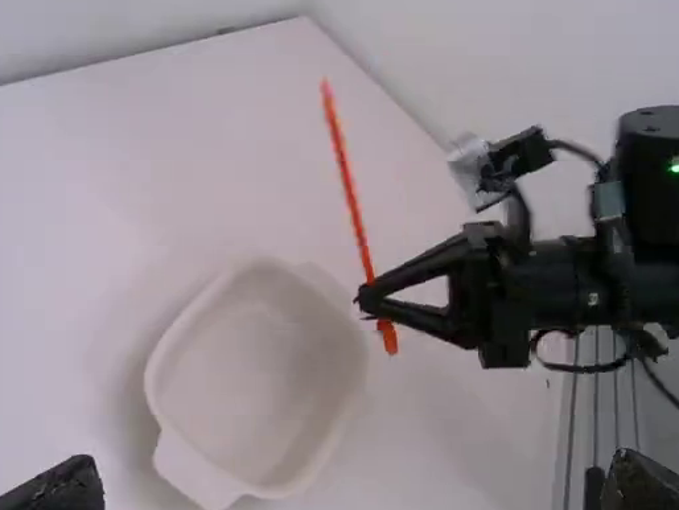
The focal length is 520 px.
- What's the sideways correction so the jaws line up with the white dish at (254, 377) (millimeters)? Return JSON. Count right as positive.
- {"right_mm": -81}
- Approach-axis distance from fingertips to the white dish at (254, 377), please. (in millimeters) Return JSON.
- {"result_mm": 278}
